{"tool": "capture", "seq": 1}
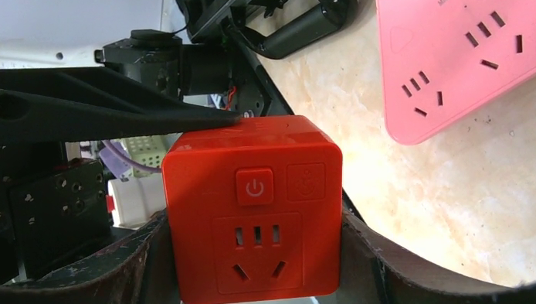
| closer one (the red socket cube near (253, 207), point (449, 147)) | The red socket cube near (253, 207) |
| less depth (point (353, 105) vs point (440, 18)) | Point (440, 18) |
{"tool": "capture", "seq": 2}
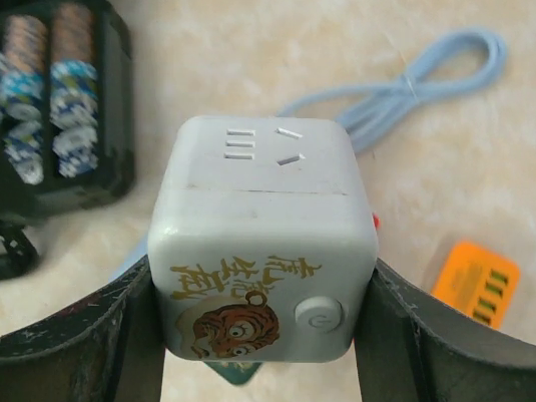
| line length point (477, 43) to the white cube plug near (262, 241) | 38 centimetres |
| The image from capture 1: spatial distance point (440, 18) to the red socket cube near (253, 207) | 13 centimetres |
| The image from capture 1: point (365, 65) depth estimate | 26 centimetres |
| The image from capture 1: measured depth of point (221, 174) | 11 centimetres |
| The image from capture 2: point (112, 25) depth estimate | 42 centimetres |
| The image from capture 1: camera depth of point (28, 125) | 11 centimetres |
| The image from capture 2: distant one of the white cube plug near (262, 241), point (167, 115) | Point (167, 115) |
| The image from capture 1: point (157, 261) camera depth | 9 centimetres |
